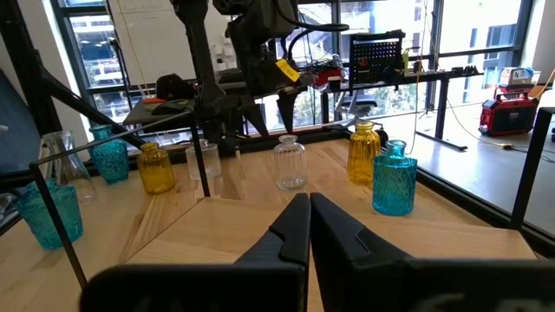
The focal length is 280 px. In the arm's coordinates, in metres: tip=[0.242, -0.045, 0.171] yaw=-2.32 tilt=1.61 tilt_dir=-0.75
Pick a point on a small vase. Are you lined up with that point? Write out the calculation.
Small vase: pixel (288, 151)
Spot straight below the gripper: below the picture
Error right in the picture ≈ -0.010 m
Error up in the picture ≈ 0.415 m
Picture right, in the arm's axes = (cos(yaw), sin(yaw)) = (cos(-2.32), sin(-2.32)) = (-0.681, -0.732)
Picture up, in the arm's axes = (-sin(yaw), cos(yaw)) = (0.732, -0.681)
Move = error right * picture right + error up * picture up = -0.010 * (-0.681, -0.732) + 0.415 * (0.732, -0.681) = (0.311, -0.275) m
Goal = tip + move = (0.242, -0.045) + (0.311, -0.275) = (0.553, -0.320) m
Length of the move = sqrt(0.311^2 + (-0.275)^2) = 0.415 m
Lined up (within 0.02 m)? 0.415 >= 0.02, so no
